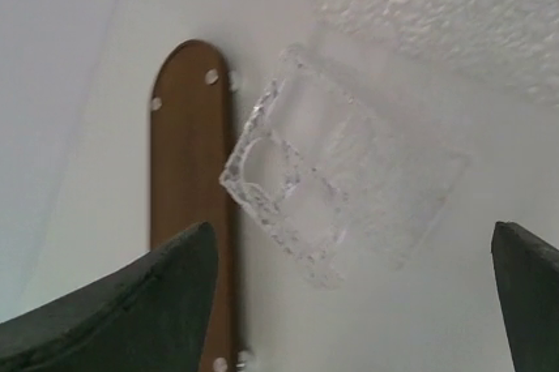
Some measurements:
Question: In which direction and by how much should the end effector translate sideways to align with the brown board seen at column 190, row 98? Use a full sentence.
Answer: Measured sideways from the fingers, the position of the brown board seen at column 190, row 98 is 139 mm left.

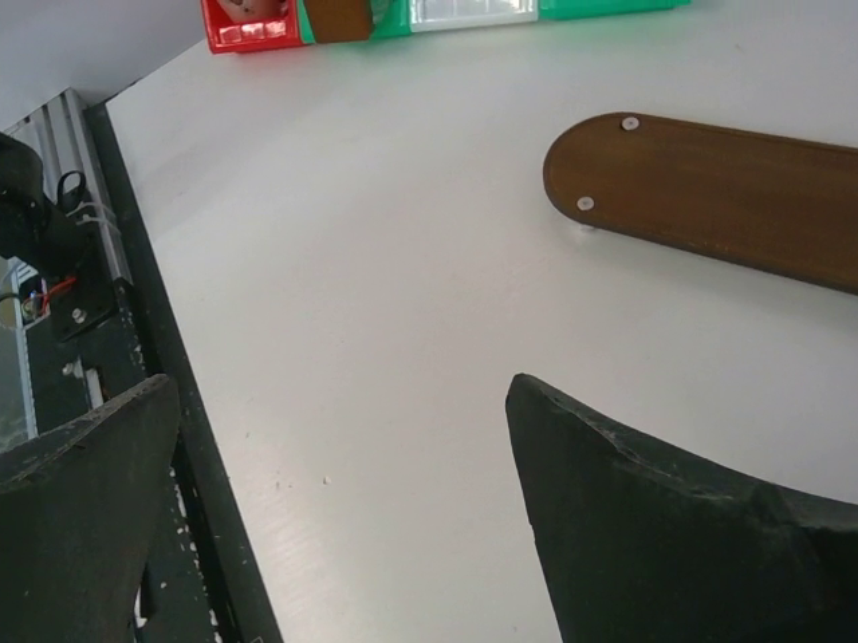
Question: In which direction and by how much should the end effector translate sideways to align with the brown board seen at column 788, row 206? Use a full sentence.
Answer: Measured sideways from the fingers, the position of the brown board seen at column 788, row 206 is 283 mm right.

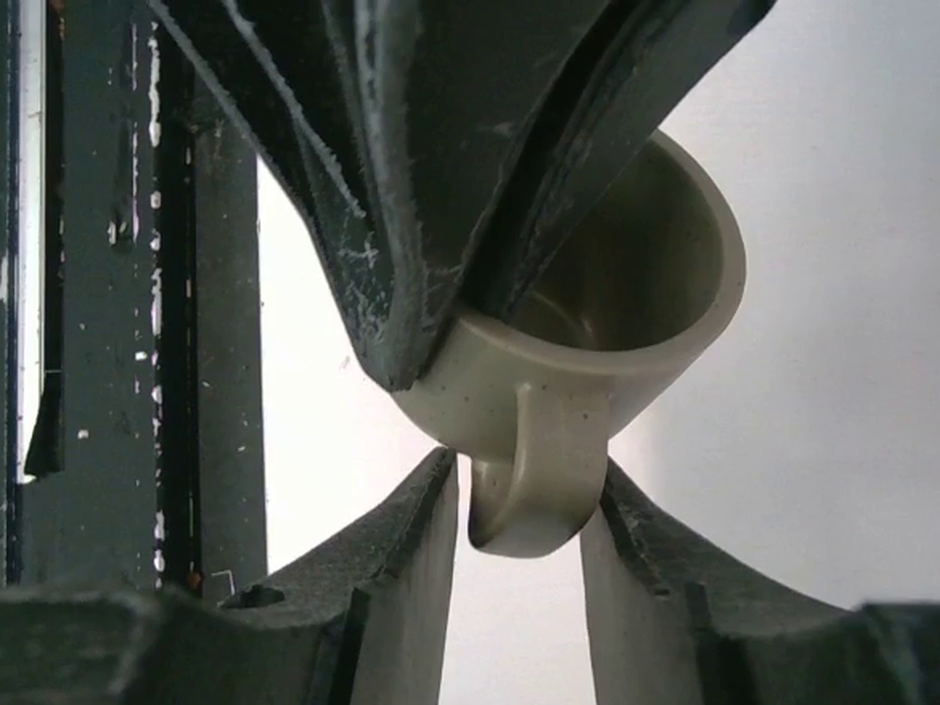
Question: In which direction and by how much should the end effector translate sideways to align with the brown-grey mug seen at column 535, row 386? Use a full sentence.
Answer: Measured sideways from the fingers, the position of the brown-grey mug seen at column 535, row 386 is 3 mm right.

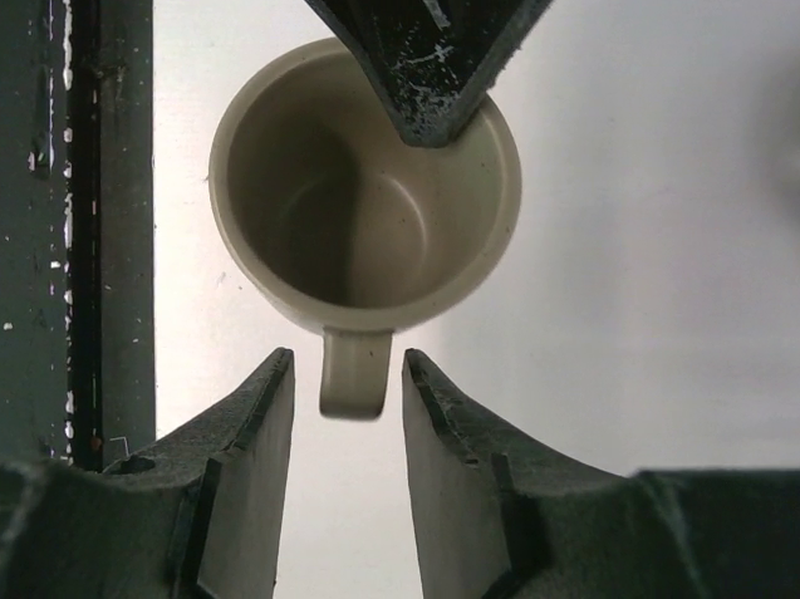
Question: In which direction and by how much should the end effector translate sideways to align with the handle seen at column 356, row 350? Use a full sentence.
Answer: Measured sideways from the fingers, the position of the handle seen at column 356, row 350 is 2 mm right.

